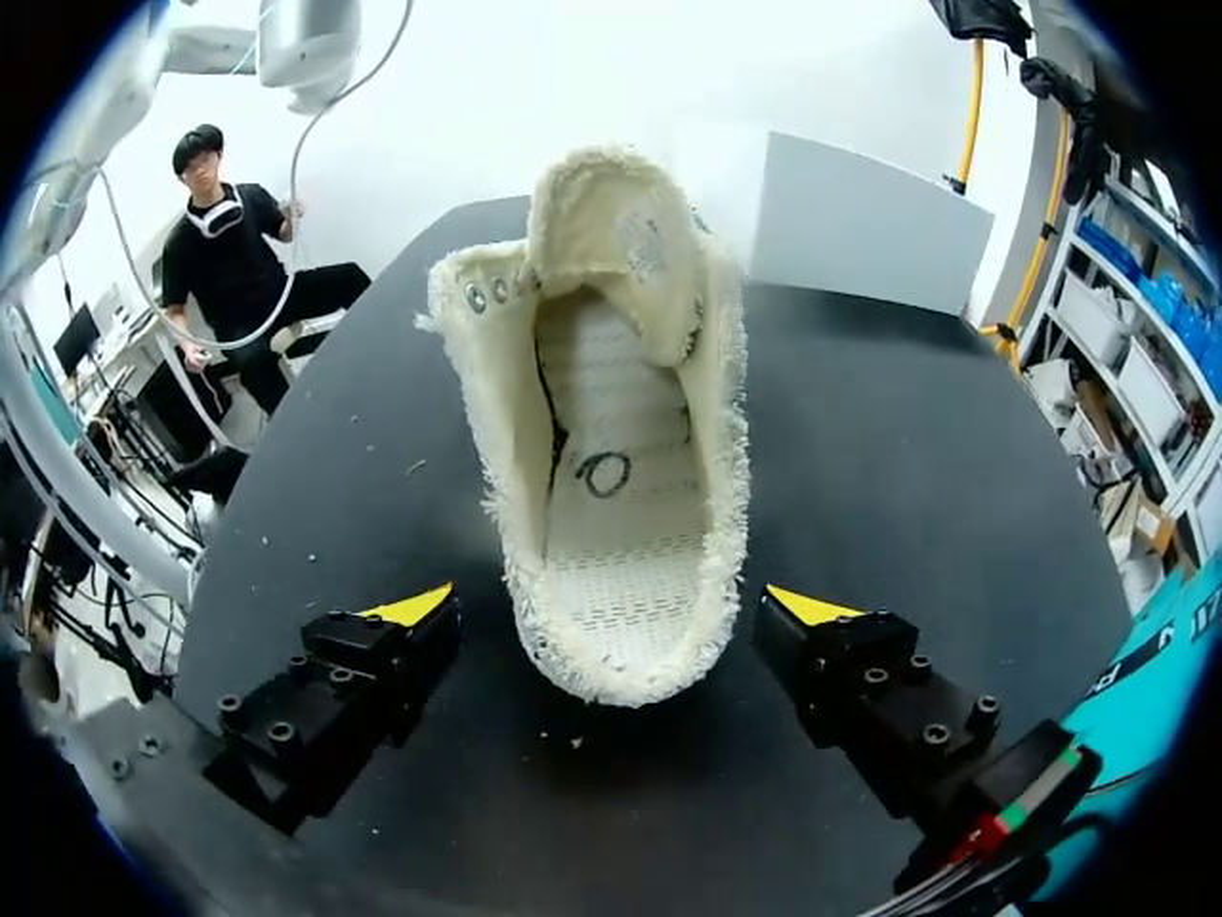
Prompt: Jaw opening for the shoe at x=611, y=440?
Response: 8.0 centimeters

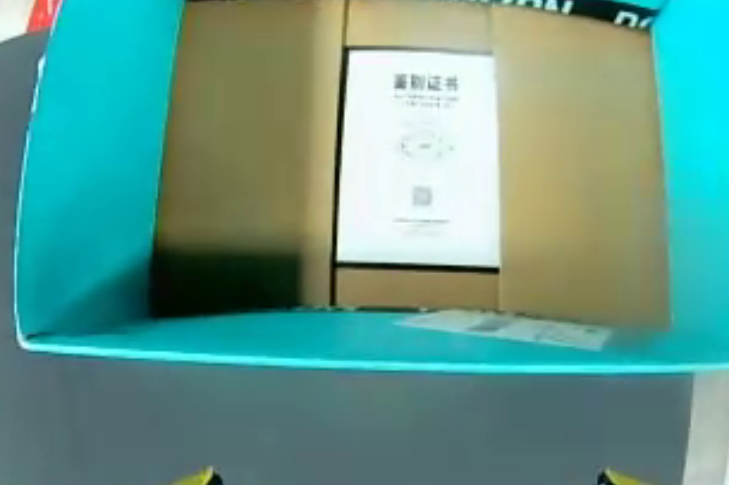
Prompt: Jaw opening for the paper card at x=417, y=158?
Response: 11.3 centimeters

